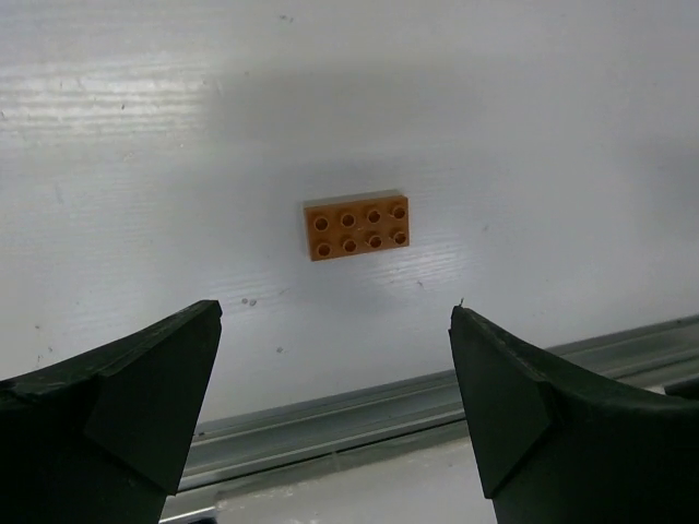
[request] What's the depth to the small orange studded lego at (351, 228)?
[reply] 0.259m from the camera.
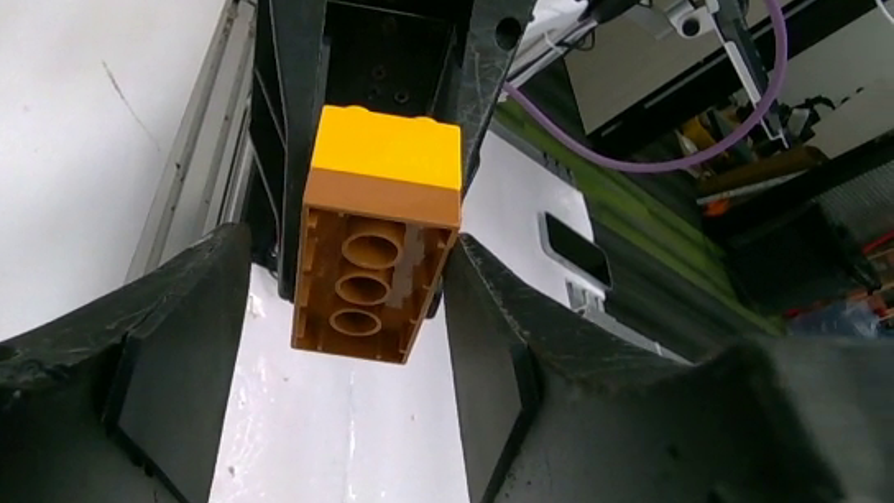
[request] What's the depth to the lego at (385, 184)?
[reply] 0.135m from the camera.
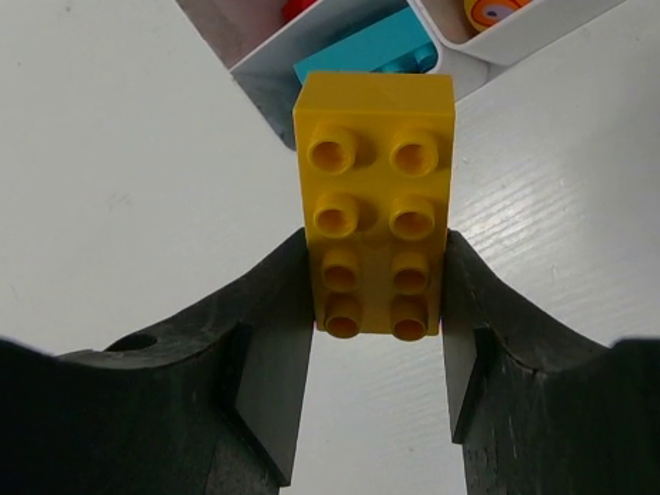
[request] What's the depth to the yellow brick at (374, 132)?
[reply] 0.110m from the camera.
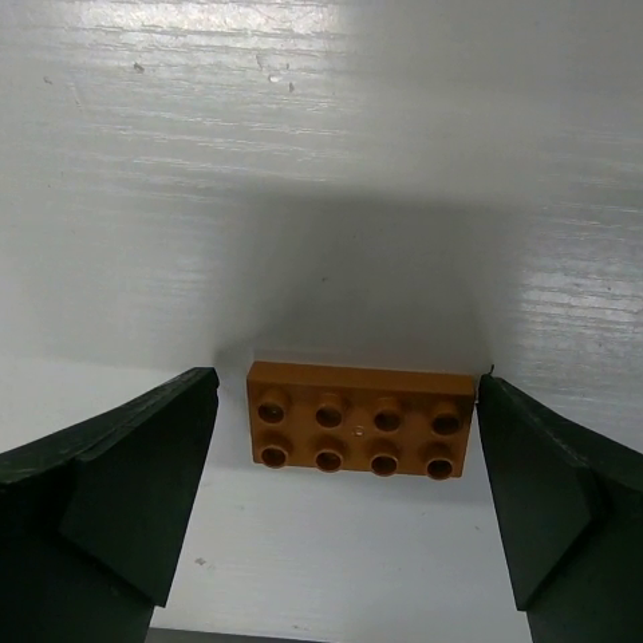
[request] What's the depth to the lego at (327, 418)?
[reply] 0.150m from the camera.
